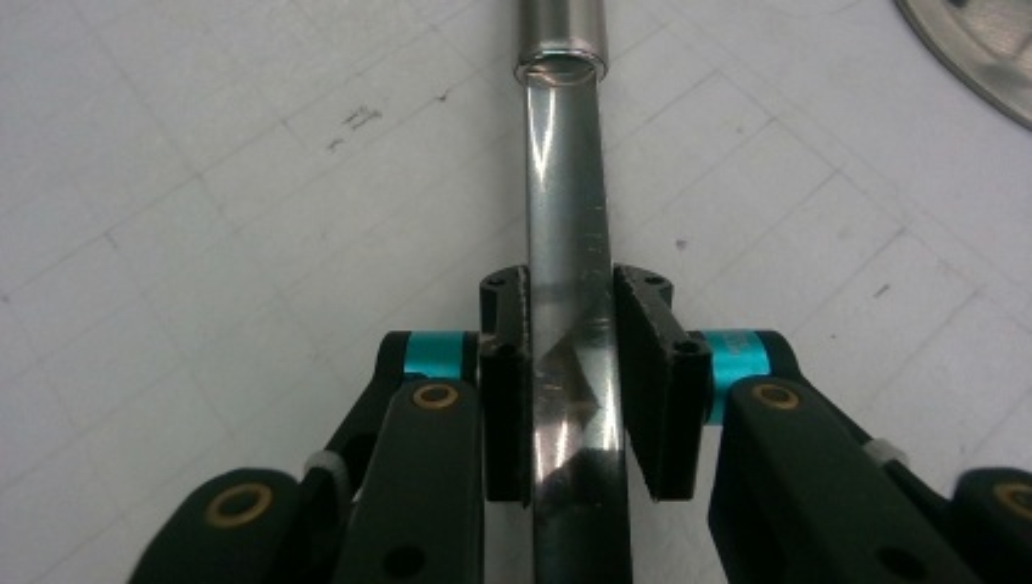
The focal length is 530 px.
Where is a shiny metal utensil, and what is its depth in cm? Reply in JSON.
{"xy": [582, 526], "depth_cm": 7.4}
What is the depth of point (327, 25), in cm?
14.2
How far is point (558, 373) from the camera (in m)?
0.083
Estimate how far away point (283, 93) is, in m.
0.135
